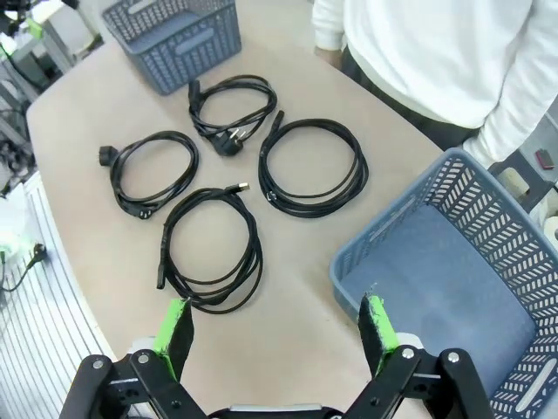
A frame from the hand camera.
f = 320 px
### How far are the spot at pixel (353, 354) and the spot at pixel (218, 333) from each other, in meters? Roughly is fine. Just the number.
0.18

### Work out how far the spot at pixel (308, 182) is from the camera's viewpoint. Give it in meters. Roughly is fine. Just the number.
0.47

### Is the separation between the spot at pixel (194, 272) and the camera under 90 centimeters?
yes

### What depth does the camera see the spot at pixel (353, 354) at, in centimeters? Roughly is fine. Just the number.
37

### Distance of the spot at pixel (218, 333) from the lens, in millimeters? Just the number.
399

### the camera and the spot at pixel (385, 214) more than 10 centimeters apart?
yes

